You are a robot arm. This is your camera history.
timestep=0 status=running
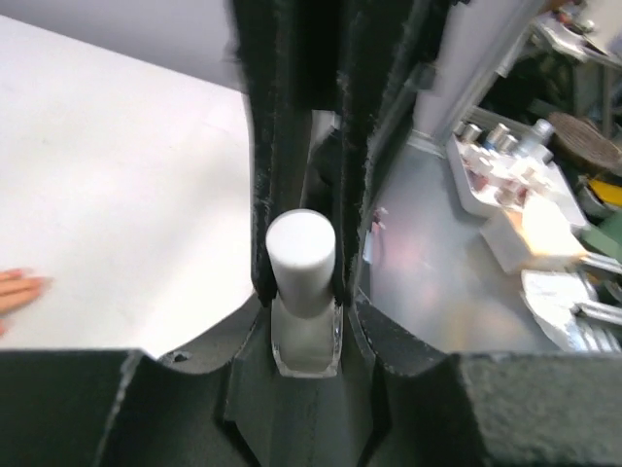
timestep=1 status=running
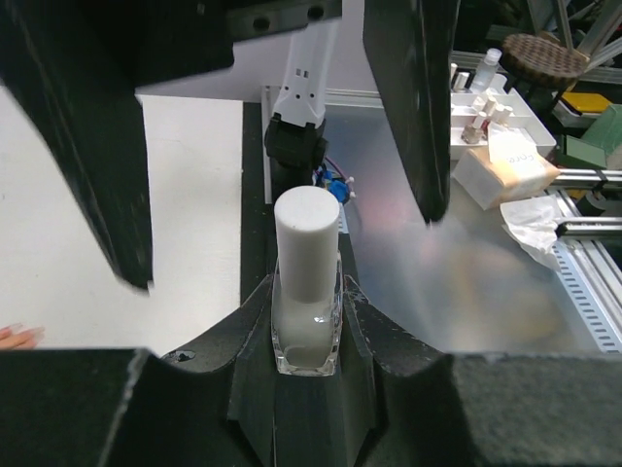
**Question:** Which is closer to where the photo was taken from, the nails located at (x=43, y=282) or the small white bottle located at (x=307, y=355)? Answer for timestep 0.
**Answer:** The small white bottle.

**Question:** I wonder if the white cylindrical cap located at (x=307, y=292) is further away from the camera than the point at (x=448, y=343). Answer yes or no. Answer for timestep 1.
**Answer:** No.

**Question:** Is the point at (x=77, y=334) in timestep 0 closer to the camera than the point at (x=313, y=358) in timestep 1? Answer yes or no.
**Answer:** No.

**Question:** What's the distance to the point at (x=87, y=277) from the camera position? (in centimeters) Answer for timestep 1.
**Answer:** 49.7 centimeters.

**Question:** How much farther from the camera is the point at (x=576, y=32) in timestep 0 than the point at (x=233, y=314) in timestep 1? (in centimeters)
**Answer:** 160.2 centimeters.

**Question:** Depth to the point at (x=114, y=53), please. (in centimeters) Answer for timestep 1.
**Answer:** 11.6 centimeters.

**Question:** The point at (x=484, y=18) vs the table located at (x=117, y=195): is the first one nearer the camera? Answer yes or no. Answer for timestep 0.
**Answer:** No.

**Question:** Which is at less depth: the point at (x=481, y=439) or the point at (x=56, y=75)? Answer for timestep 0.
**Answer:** The point at (x=481, y=439).

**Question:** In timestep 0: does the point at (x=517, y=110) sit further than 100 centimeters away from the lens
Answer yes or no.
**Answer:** Yes.

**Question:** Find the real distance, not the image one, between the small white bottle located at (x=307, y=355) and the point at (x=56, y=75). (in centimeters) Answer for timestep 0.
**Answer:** 75.0 centimeters.

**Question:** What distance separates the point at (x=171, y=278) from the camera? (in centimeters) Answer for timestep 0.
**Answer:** 48.6 centimeters.

